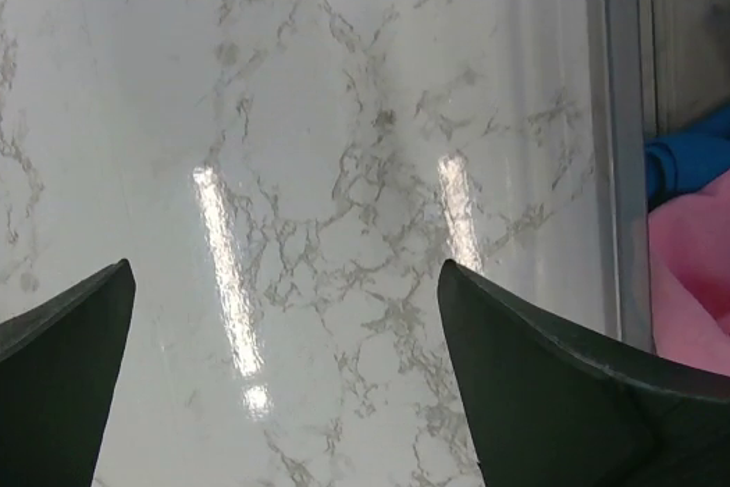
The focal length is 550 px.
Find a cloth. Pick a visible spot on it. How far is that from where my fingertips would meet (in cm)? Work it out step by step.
Where the fingertips would meet: pixel (283, 279), depth: about 14.9 cm
Cloth: pixel (684, 160), depth: about 24.2 cm
Forward = object depth - fingertip depth = 24.2 - 14.9 = 9.3 cm
Right of the fingertips: about 17.9 cm
Down from the fingertips: about -4.0 cm
Total distance = sqrt(forward^2 + right^2 + down^2) = sqrt(9.3^2 + 17.9^2 + (-4.0)^2) = 20.6 cm
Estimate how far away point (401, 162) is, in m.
0.302
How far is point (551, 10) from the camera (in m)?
0.280
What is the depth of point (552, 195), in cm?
29.2
